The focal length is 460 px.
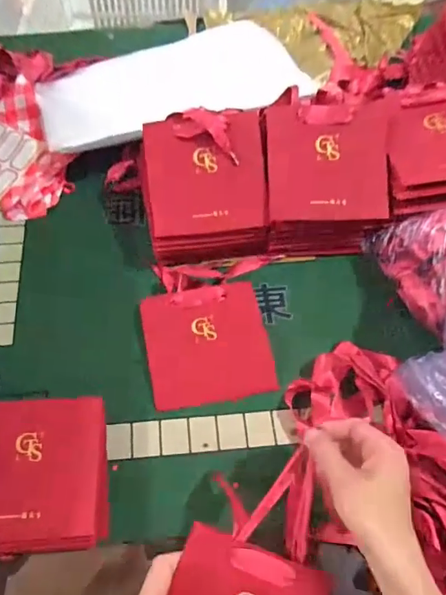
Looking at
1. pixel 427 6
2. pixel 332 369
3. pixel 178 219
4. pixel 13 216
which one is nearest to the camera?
pixel 332 369

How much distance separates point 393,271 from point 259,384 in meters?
0.21

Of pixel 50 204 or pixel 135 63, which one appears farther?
pixel 135 63

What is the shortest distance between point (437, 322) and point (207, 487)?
310 mm

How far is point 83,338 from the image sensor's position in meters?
0.56

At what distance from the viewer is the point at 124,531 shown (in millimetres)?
436

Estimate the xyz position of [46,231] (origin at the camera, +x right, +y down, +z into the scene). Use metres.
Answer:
(-0.235, -0.084, 0.625)

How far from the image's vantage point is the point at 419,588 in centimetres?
31.6

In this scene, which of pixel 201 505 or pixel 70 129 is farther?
pixel 70 129

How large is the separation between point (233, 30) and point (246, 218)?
44.4cm

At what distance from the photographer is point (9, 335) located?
54.6cm

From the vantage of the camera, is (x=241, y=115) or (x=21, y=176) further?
(x=21, y=176)

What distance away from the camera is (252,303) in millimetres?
563

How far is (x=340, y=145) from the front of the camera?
0.59 metres

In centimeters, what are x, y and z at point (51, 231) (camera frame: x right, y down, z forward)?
(-22.9, -8.5, 62.7)

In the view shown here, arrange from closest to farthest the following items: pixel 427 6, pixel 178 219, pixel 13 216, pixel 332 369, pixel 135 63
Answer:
pixel 332 369 < pixel 178 219 < pixel 13 216 < pixel 135 63 < pixel 427 6

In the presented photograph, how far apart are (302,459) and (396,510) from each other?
85 mm

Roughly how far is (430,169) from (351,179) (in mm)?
87

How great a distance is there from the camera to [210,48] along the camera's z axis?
80.3cm

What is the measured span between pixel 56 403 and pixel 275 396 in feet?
0.77

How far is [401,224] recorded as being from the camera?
22.19 inches

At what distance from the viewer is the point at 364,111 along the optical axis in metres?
0.60

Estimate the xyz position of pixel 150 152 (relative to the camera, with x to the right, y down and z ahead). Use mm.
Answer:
(-87, -168, 576)
